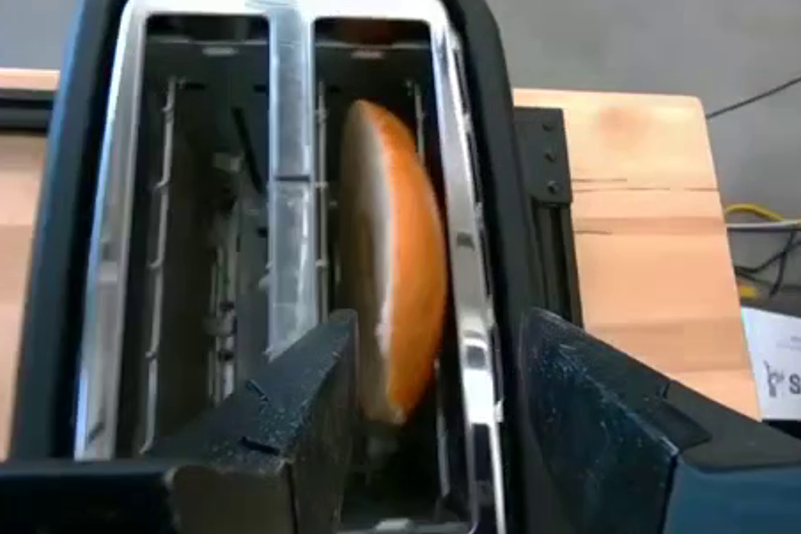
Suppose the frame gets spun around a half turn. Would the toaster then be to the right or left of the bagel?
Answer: right
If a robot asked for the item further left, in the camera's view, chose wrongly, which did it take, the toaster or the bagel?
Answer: the bagel
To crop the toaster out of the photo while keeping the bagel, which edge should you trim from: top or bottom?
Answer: top
